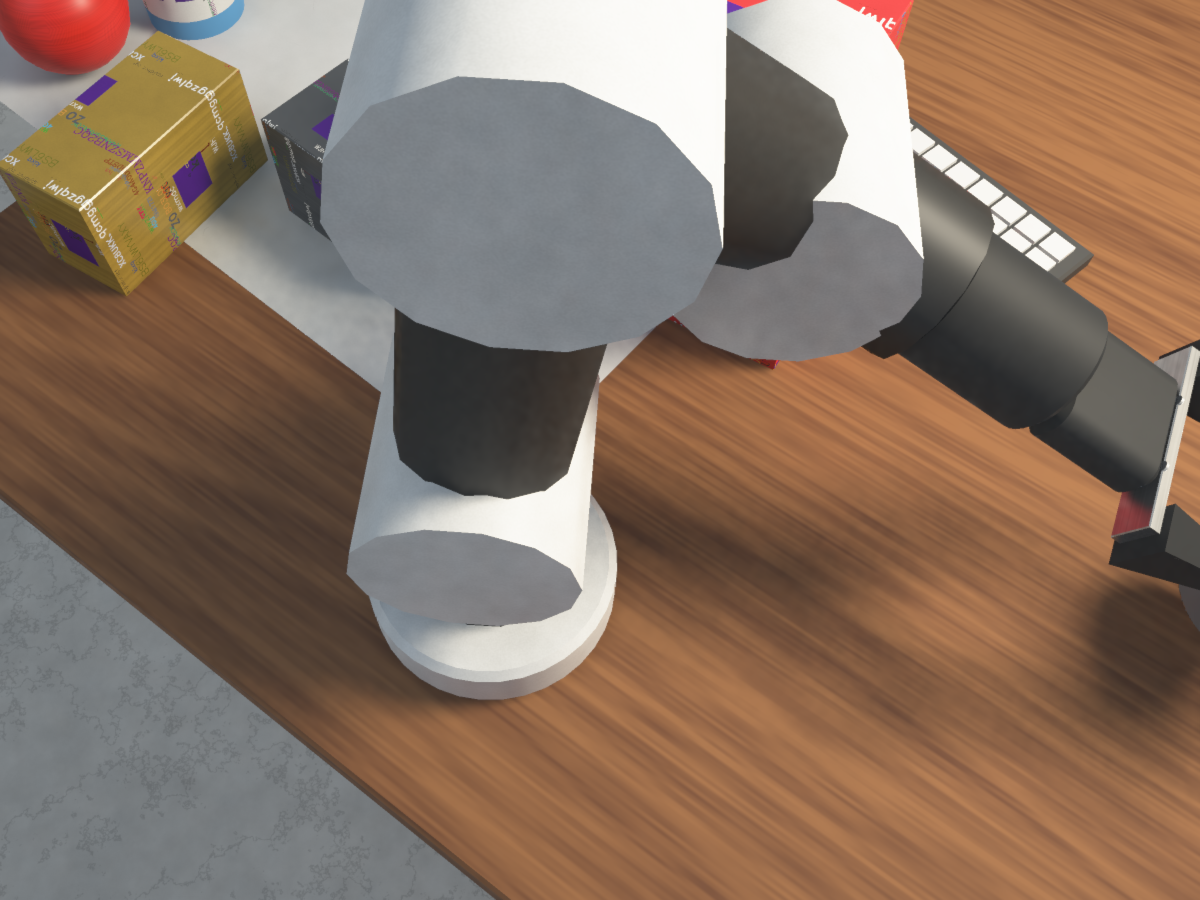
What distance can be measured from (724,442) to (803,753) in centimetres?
17.6

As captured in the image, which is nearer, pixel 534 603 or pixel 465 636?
pixel 534 603

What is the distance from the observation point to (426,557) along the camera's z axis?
423 millimetres

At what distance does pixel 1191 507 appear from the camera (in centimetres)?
60.8

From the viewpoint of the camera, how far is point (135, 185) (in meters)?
0.622

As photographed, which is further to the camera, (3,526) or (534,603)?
(3,526)

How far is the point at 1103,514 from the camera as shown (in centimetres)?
60.4

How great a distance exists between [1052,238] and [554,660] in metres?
0.410

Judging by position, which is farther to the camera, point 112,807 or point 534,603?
point 112,807

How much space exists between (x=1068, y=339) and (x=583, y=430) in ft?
0.633

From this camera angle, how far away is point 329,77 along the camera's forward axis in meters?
0.647

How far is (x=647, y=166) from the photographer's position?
0.237 meters

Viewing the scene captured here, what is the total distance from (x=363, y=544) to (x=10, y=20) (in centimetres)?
50.3

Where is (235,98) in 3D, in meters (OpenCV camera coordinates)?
(-0.218, -0.211, 0.661)

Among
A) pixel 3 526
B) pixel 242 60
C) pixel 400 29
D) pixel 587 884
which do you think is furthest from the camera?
pixel 3 526

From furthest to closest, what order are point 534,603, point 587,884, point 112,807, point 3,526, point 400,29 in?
1. point 3,526
2. point 112,807
3. point 587,884
4. point 534,603
5. point 400,29

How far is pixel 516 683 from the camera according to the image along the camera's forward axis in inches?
20.57

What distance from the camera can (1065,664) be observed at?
0.561 metres

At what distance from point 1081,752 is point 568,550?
0.293 meters

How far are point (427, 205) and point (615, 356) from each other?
39.9 cm

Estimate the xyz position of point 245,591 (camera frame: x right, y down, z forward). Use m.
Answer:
(-0.182, 0.073, 0.568)

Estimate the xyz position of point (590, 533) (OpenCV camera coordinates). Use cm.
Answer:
(-0.5, 4.2, 55.1)

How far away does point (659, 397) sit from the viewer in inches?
24.97
